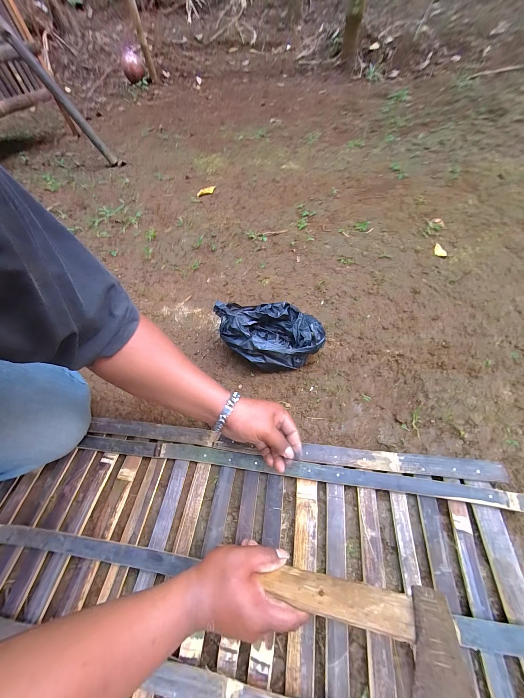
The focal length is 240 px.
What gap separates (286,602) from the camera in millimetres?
266

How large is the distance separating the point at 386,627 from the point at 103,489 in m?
0.442

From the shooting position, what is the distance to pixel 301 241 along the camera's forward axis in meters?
0.770

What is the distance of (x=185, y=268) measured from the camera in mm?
752

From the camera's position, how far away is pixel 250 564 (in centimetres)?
28.1

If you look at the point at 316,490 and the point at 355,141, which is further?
the point at 355,141

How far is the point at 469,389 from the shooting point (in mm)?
467

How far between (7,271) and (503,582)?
620mm

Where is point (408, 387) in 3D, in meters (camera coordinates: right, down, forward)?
(0.297, 0.077, 0.483)

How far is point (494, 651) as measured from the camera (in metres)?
0.275

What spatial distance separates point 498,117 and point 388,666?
1.973 m

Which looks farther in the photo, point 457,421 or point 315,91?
point 315,91

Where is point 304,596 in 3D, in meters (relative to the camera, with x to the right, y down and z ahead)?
(0.047, 0.275, 0.264)

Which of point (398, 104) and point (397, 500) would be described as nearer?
point (397, 500)

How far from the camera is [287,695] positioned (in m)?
0.271

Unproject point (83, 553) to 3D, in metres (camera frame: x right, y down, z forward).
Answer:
(-0.263, 0.301, 0.352)

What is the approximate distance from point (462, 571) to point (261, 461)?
0.303 metres

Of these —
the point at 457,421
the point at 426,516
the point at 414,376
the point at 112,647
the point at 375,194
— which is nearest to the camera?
the point at 112,647

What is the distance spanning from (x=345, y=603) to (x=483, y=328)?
0.599m

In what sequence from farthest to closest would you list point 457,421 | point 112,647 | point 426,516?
point 457,421
point 426,516
point 112,647

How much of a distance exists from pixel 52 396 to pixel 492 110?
82.40 inches

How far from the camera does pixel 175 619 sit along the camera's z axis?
24.0cm

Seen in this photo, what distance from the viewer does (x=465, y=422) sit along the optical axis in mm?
428
